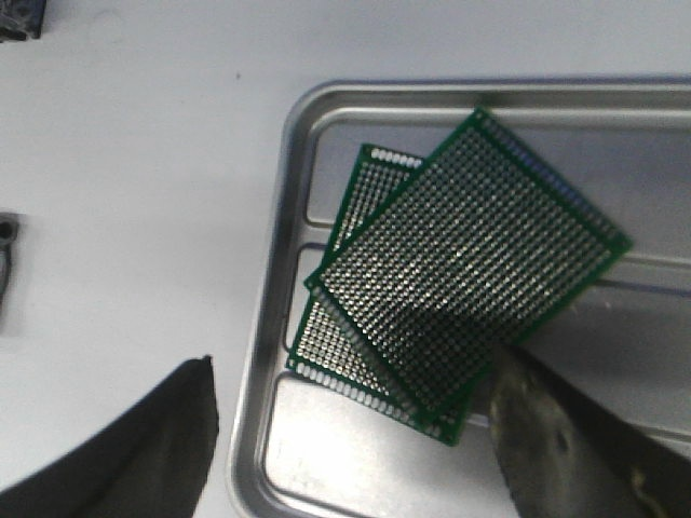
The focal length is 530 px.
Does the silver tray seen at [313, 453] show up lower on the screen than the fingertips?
yep

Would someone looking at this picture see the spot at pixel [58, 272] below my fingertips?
nope

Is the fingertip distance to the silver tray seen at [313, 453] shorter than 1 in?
nope

